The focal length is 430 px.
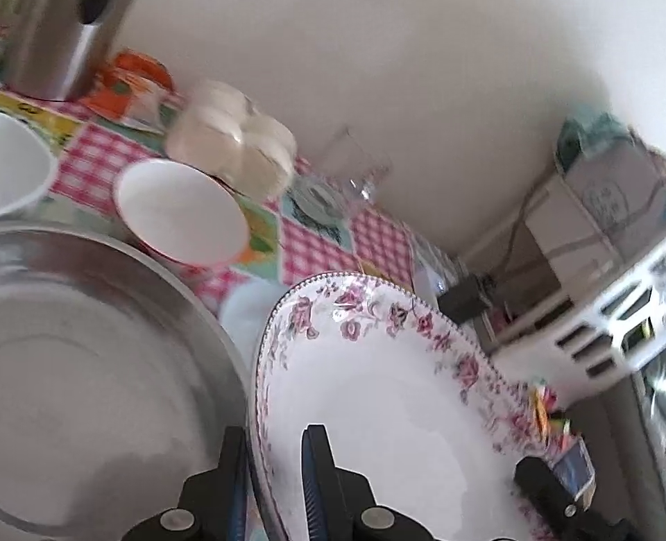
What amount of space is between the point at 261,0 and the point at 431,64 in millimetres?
272

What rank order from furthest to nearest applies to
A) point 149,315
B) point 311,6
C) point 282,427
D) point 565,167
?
point 565,167 → point 311,6 → point 149,315 → point 282,427

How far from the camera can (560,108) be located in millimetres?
672

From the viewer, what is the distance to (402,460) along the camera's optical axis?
18.1 centimetres

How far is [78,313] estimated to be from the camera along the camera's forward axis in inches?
8.56

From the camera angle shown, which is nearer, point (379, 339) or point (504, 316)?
point (379, 339)

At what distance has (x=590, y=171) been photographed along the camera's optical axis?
2.145ft

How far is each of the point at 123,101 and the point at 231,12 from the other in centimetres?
23.3

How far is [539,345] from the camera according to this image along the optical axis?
0.63 meters

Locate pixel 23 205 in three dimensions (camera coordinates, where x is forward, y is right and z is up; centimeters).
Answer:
(20.7, -18.3, 4.6)

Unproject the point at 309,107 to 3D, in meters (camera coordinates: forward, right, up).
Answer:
(0.636, -0.030, 0.256)

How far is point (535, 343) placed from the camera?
622 mm

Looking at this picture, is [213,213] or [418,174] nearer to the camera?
[213,213]

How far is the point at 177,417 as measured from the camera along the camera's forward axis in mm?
224

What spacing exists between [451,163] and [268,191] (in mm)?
404

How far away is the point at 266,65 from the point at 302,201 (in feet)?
0.73

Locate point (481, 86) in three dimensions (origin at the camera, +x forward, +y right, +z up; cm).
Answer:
(63.8, 25.5, 31.1)

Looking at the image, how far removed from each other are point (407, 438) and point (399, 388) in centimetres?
2.6

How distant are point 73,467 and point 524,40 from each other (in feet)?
2.56

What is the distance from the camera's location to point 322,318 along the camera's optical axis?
182 millimetres

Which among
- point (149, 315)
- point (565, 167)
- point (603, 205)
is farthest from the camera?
point (565, 167)

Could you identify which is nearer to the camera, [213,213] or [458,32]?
[213,213]

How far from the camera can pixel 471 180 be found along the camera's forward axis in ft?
2.51
